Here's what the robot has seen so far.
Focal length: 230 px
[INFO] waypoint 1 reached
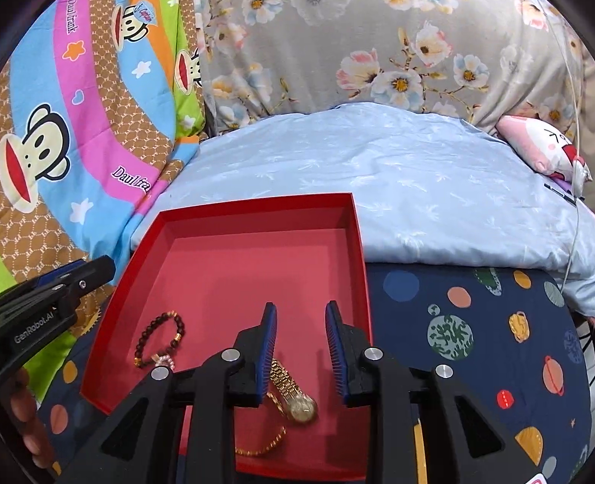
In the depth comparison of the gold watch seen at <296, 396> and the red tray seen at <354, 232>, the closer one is the gold watch.
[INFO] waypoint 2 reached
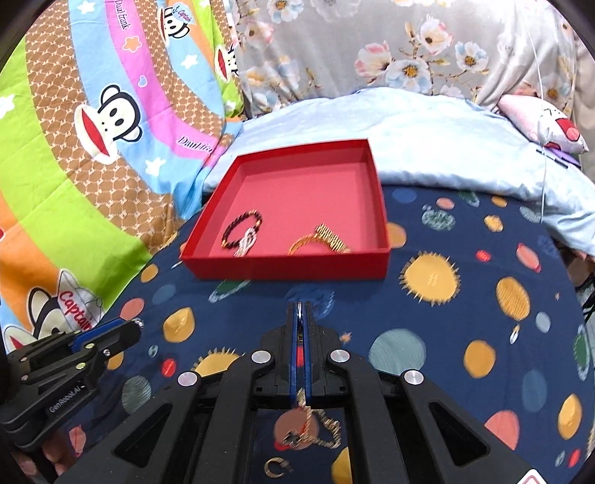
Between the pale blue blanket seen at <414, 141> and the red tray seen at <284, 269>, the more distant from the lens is the pale blue blanket.
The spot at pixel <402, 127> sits 57cm from the camera.
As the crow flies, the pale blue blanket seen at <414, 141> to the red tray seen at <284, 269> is 46cm.
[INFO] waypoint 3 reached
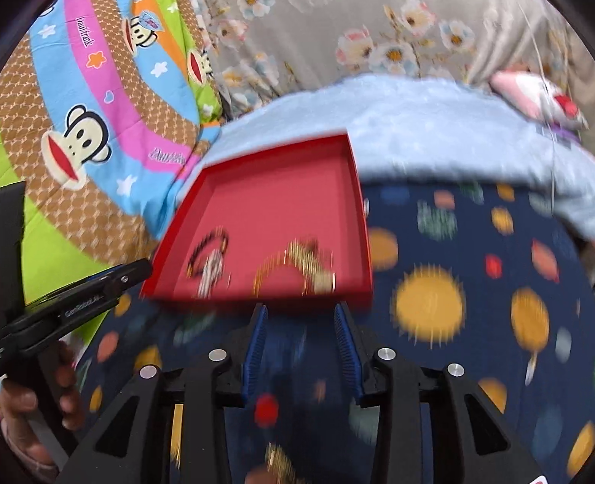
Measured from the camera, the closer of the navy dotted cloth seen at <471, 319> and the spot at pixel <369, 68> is the navy dotted cloth seen at <471, 319>.
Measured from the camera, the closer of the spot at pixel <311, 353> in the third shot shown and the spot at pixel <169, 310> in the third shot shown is the spot at pixel <311, 353> in the third shot shown.
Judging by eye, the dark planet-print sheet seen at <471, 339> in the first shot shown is 17cm from the camera.
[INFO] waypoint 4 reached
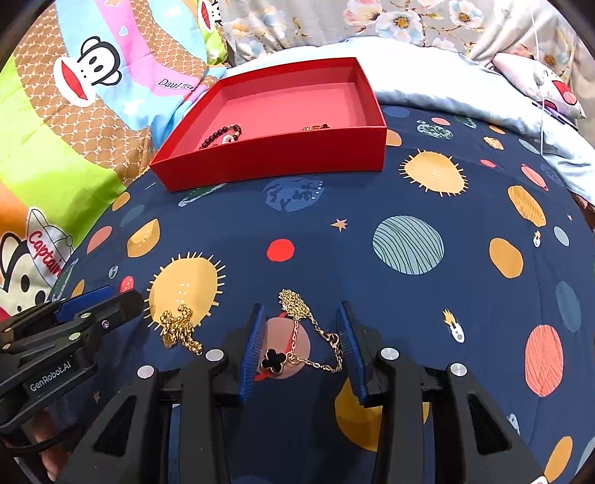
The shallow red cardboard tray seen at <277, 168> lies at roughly 21cm from the camera.
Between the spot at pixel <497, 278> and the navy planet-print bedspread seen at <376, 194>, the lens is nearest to the spot at pixel <497, 278>.
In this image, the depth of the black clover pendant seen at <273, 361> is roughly 11cm.
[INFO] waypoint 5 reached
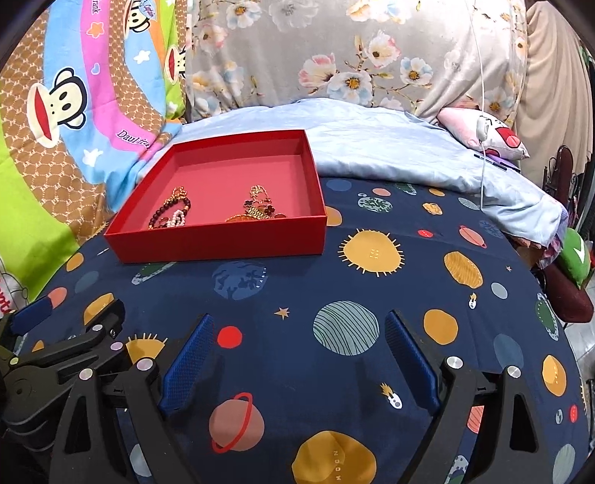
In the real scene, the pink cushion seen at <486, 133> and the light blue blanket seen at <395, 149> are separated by 23cm, point to point.
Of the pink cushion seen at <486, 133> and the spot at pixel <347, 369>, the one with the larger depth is the pink cushion seen at <486, 133>.
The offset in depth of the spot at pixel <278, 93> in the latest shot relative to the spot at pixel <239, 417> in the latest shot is 89cm.
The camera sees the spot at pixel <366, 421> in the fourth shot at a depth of 9cm.
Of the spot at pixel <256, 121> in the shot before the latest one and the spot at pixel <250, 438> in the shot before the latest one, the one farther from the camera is the spot at pixel <256, 121> in the shot before the latest one.
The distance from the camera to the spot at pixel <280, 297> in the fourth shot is 14cm.
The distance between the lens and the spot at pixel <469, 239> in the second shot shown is 26cm.
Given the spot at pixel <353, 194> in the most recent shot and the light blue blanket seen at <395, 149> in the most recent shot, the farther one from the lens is the light blue blanket seen at <395, 149> in the most recent shot.
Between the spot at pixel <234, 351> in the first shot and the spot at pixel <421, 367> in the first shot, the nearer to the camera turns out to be the spot at pixel <234, 351> in the first shot.
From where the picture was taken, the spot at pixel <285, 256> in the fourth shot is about 16cm away.
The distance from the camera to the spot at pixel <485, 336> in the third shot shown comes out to 14cm.
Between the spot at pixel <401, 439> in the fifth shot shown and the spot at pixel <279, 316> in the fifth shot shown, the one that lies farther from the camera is the spot at pixel <279, 316> in the fifth shot shown.
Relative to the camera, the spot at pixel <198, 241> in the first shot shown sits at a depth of 29cm.
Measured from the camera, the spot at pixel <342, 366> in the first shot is 7cm away.
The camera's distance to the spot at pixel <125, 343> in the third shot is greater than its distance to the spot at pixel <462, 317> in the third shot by 7cm.
